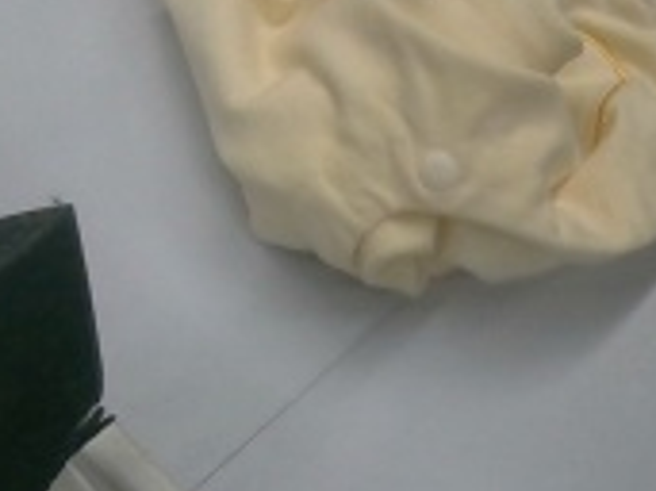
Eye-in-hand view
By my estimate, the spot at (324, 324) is 23 cm from the camera.
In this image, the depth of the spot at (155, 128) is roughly 26 cm.
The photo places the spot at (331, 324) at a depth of 23 cm.
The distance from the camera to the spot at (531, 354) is 23 cm.
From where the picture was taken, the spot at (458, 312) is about 24 cm away.
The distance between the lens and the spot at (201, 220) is 24 cm.
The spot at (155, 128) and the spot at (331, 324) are 8 cm apart.
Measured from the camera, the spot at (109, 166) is 25 cm away.
